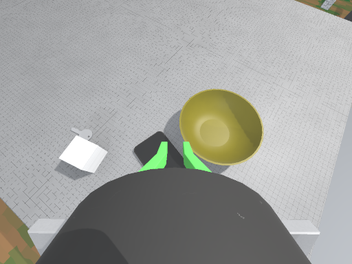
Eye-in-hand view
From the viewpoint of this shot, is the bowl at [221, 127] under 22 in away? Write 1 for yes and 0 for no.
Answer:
1
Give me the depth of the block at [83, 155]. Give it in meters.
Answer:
roughly 0.250 m
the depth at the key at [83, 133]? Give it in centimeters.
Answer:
roughly 30.9 cm
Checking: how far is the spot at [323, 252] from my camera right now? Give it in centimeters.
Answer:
roughly 45.1 cm
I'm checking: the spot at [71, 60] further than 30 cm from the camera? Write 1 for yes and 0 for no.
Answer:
1
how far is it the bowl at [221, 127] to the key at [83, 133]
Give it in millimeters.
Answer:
roughly 295 mm
